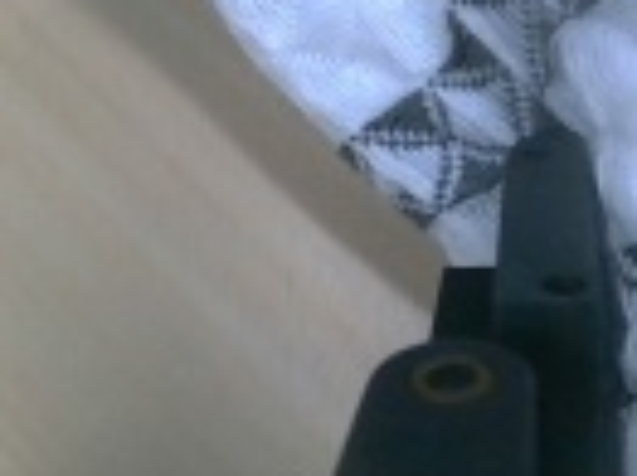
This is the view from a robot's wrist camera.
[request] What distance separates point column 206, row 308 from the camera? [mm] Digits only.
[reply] 136
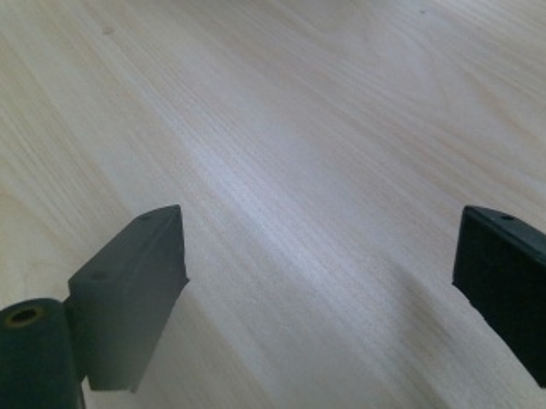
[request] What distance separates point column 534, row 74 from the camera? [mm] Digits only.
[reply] 163
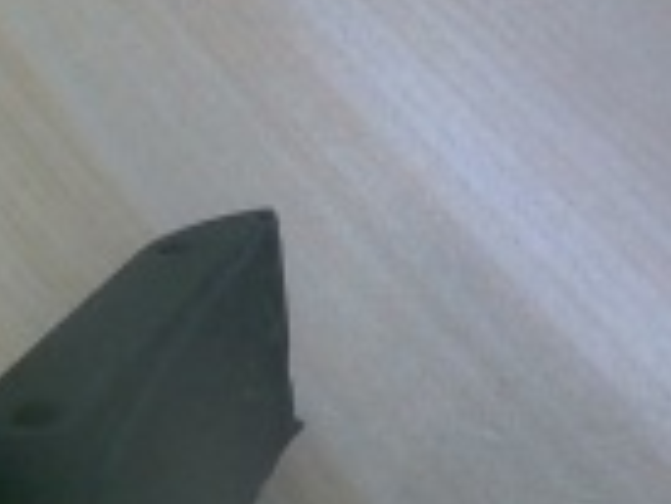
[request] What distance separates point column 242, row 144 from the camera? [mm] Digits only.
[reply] 142
